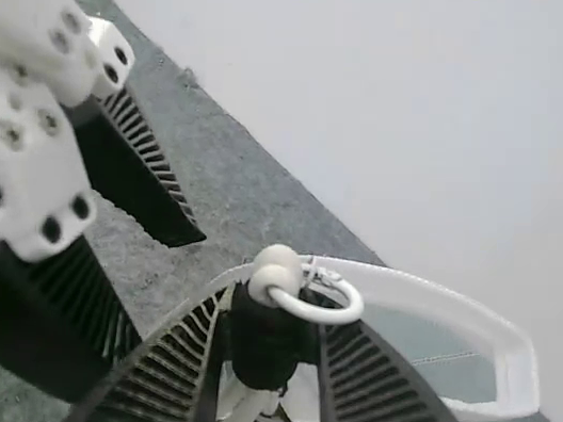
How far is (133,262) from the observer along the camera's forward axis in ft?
1.27

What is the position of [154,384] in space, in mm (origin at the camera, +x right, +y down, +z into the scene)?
(-24, 32, 92)

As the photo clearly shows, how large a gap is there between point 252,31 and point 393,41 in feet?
0.61

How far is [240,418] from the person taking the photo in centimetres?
13.8

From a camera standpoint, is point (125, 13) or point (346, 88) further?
point (125, 13)

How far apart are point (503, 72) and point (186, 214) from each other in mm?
398

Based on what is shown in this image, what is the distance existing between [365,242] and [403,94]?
0.18 m

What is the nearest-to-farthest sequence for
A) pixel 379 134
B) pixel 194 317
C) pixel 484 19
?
pixel 194 317, pixel 484 19, pixel 379 134

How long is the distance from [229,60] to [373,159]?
0.769ft

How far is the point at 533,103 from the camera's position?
0.44 meters

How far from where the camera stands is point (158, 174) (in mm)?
148

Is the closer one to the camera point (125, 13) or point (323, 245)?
point (323, 245)

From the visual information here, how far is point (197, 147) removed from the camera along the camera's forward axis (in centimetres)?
54.8

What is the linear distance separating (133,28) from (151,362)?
685 mm

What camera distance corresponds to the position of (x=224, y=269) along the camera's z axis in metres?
0.43

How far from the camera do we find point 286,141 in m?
0.61

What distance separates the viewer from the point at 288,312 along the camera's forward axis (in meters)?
0.12

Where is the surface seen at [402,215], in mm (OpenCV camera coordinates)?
(140, 6, 549)

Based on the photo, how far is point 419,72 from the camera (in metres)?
0.49

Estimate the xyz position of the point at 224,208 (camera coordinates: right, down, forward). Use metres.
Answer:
(-0.058, -0.003, 0.495)

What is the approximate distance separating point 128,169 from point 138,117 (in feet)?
0.05

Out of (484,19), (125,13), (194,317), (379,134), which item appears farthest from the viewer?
(125,13)
